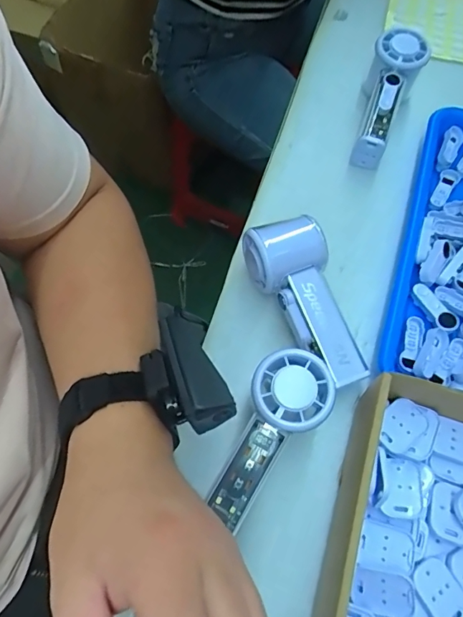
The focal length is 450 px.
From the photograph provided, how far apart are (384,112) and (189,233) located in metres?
0.910

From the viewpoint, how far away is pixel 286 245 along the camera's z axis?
1.197 ft

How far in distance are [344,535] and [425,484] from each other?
0.068 metres

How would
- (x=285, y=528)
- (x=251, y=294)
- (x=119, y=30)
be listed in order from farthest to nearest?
(x=119, y=30) > (x=251, y=294) > (x=285, y=528)

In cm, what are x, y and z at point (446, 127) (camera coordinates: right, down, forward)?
(23.0, -19.4, 47.9)

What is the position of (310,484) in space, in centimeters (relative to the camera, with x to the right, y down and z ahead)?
(6.4, 14.3, 36.1)

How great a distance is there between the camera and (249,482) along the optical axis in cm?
31.0

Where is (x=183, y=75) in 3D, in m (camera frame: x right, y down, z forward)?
(-0.087, -0.422, 0.810)

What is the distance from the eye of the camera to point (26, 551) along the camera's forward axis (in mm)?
345

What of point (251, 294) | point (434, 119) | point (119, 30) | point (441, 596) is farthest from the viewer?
point (119, 30)

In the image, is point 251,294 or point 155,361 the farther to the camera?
point 251,294

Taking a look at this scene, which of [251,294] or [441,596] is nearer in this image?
[441,596]

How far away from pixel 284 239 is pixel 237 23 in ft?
1.916

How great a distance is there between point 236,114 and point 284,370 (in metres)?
0.642

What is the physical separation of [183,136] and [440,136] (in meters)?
0.874

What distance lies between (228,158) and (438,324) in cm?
85.7

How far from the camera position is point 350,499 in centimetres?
33.1

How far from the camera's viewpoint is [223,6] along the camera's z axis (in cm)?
73.0

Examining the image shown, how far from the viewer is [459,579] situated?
29.7 cm

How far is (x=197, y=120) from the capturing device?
2.865 feet

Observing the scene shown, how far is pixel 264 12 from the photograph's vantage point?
2.491 feet

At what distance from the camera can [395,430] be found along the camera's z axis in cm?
32.3

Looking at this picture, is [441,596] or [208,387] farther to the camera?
[441,596]
